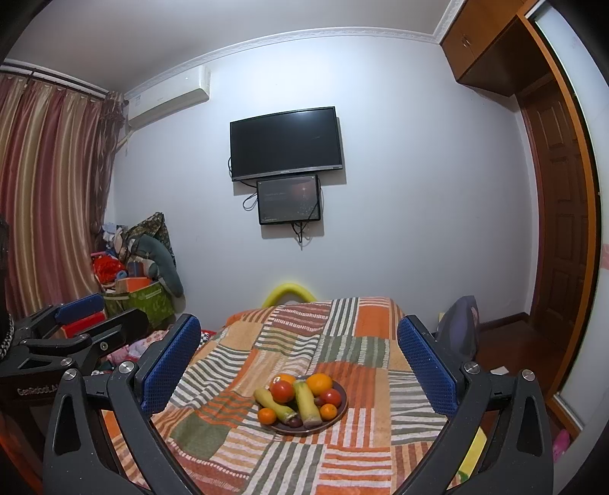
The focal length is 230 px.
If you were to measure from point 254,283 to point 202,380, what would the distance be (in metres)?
1.107

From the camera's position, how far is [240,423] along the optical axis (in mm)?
379

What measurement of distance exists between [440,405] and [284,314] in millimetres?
779

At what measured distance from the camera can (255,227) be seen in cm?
156.7

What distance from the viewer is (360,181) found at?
56.04 inches

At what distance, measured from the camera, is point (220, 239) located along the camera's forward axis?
161.4 centimetres

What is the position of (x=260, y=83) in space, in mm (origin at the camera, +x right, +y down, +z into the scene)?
(-275, -1250, 1404)

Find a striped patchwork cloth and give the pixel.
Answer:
(354, 457)

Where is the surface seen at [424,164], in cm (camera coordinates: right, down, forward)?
(85.4, -59.4, 133.8)

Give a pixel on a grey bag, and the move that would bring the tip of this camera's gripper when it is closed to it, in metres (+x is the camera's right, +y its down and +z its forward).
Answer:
[459, 324], offset (1.036, 0.424, 1.075)

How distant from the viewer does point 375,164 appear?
4.569 ft

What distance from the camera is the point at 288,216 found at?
1444 mm

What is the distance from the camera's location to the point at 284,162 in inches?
55.12

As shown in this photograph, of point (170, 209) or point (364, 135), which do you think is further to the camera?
point (170, 209)

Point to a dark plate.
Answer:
(345, 401)

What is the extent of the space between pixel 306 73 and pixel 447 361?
1855 millimetres

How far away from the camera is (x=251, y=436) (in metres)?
0.346

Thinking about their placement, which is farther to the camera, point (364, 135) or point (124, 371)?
point (364, 135)

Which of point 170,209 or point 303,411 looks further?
point 170,209

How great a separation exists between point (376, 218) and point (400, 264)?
13.50 inches
